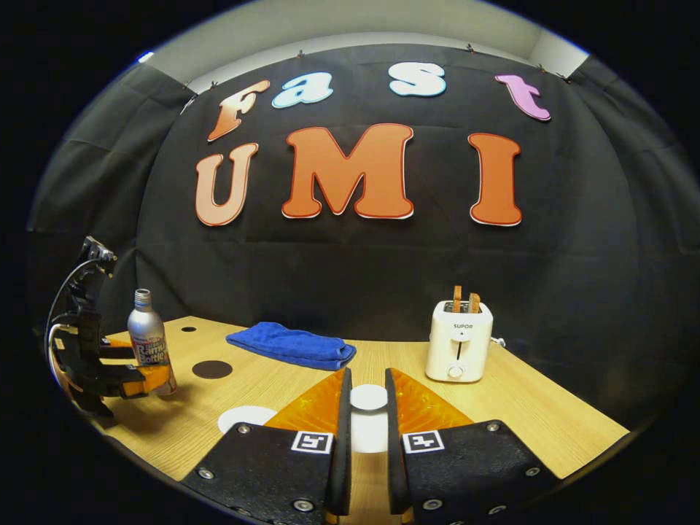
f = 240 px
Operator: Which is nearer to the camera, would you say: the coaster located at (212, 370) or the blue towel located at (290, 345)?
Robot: The coaster.
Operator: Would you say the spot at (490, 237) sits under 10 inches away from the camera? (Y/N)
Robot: N.
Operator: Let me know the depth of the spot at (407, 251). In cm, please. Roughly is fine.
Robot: Approx. 57 centimeters.
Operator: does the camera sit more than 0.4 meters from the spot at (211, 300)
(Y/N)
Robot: Y.
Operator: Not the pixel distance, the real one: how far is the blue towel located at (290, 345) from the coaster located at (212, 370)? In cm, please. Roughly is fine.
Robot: Approx. 21 centimeters.
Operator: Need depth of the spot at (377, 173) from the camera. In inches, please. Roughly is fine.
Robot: Approx. 22 inches.
